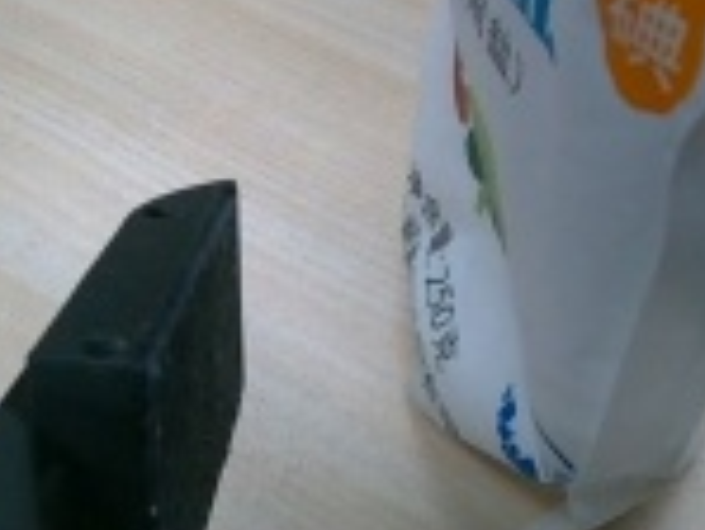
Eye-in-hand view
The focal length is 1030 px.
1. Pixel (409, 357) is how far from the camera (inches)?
That's 6.8 inches.
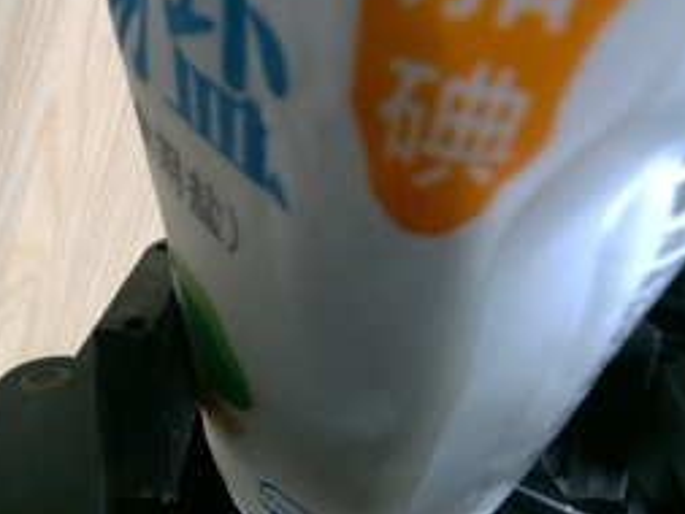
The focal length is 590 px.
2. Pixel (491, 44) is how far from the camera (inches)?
That's 1.6 inches.
